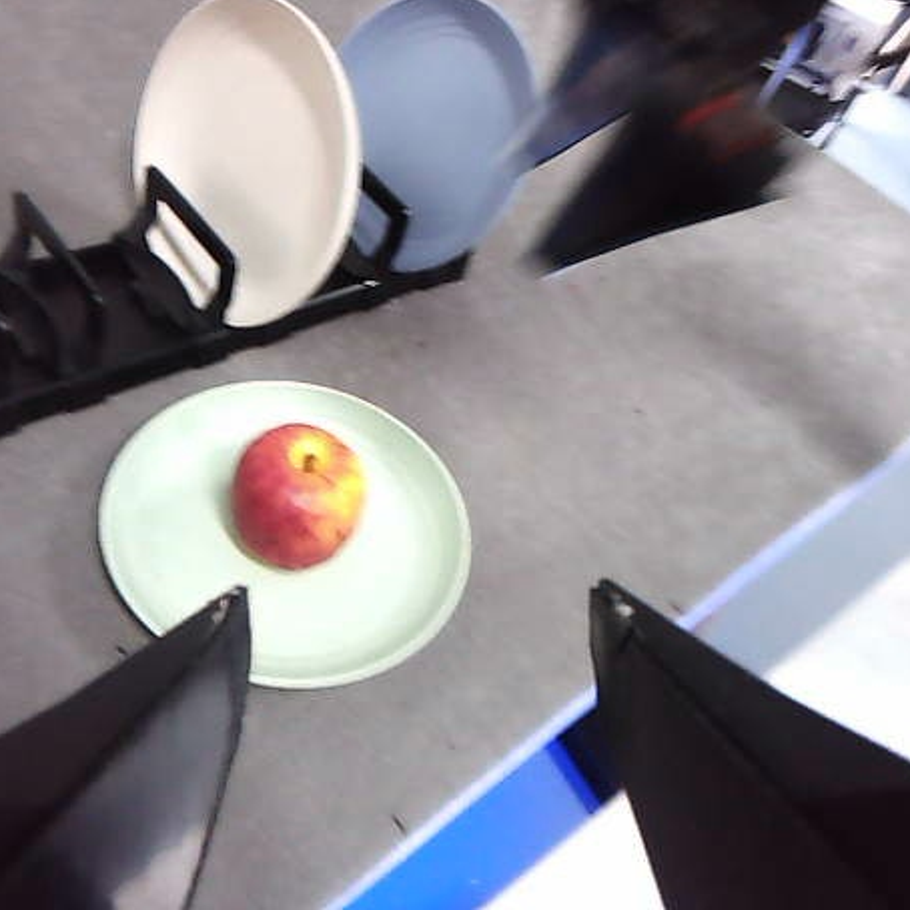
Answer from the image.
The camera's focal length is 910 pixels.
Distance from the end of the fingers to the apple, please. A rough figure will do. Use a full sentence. Measured at the fingertips, my distance to the apple is 338 mm.
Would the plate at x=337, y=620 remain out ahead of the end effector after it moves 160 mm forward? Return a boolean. True
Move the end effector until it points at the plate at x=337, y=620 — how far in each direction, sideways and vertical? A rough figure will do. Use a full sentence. In its own frame, the gripper should go toward the plate at x=337, y=620 by 45 mm to the left and 195 mm down.
